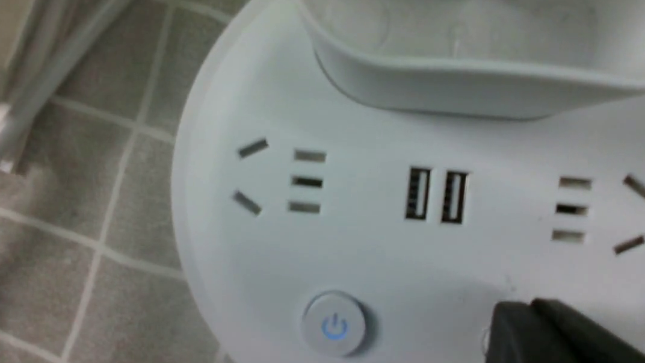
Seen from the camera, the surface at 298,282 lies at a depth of 129 mm.
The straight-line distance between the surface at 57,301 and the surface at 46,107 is 58 mm.
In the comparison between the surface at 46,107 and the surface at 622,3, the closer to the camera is the surface at 622,3.
